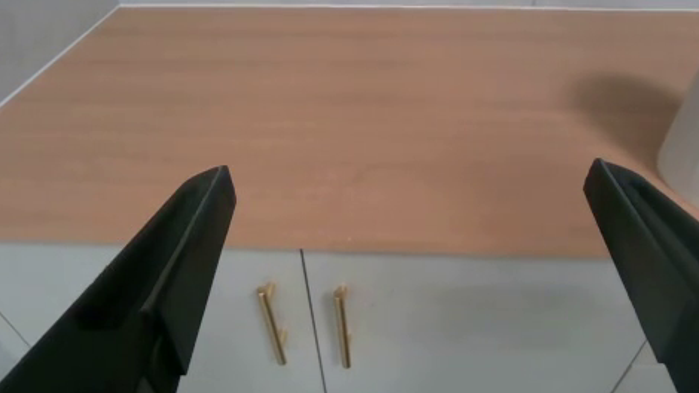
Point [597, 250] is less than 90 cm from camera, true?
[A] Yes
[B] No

A

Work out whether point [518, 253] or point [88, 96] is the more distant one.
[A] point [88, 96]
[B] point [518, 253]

A

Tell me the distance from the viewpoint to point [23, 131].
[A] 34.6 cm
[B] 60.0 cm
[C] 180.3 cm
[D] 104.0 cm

B

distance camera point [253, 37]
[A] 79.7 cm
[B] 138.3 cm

A

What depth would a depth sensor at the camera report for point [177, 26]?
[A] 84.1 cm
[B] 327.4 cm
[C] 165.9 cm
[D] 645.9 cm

A

